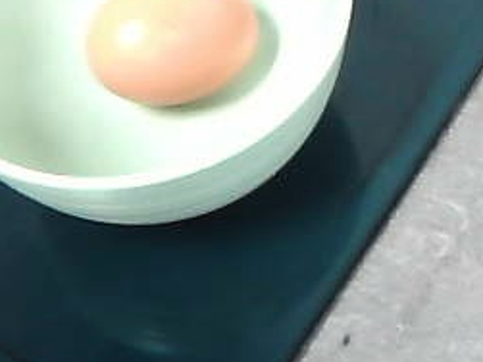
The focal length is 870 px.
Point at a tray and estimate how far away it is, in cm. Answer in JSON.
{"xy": [147, 339], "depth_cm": 28.0}
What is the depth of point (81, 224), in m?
0.302
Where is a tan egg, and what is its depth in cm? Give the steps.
Location: (174, 37)
Endpoints: (87, 38), (256, 38)
Span in the image = 256 - 87 = 169 px
Actual span ≈ 5.7 cm
Distance from the camera = focal length * actual span / span in the image = 870 * 5.7 / 169 = 29.3 cm
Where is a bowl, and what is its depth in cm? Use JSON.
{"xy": [6, 85], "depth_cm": 29.0}
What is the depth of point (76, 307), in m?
0.288
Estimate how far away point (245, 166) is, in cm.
25.4
